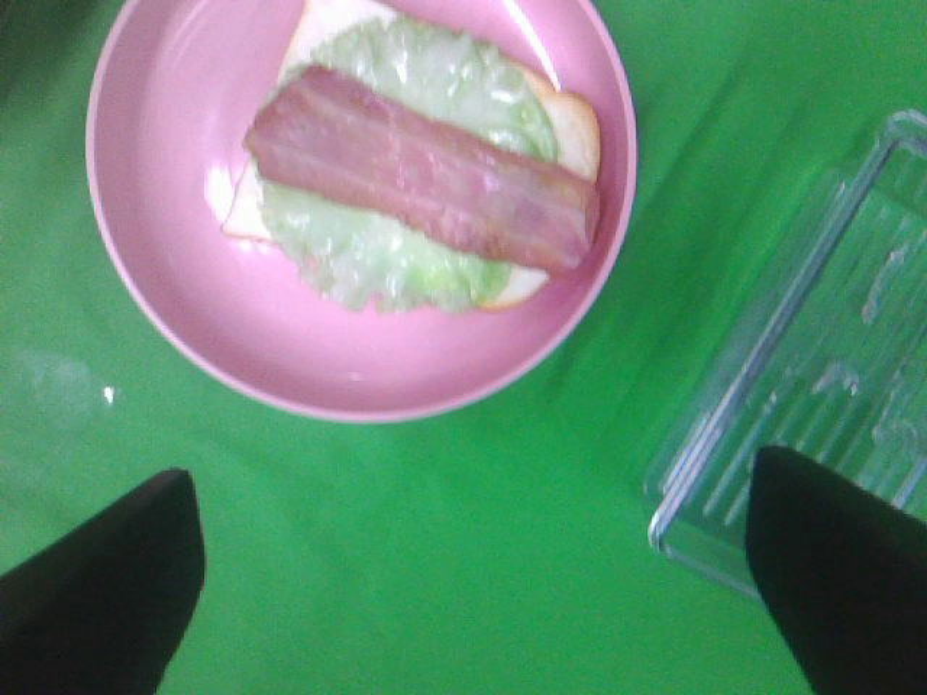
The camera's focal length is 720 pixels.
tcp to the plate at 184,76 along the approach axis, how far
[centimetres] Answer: 20.2 centimetres along the approach axis.
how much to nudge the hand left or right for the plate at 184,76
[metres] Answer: 0.105 metres to the left to line up with the plate at 184,76.
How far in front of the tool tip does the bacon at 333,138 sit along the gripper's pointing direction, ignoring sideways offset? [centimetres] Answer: Roughly 17.9 centimetres ahead of the tips.
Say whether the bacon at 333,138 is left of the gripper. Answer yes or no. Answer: yes
